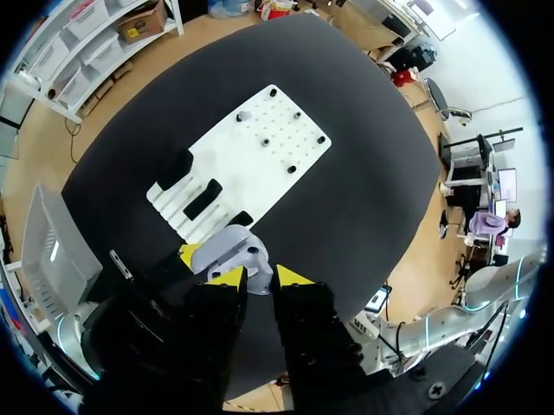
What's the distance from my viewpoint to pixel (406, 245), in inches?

Pixel (406, 245) sits about 14.0 in away.

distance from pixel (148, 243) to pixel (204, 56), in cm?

Just about 37.6 cm.

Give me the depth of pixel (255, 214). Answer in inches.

Looks like 11.1 in.

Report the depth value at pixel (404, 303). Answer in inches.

Approximately 45.2 in.

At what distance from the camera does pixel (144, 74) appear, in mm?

It's 906 mm away.

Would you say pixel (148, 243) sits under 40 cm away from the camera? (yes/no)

Yes

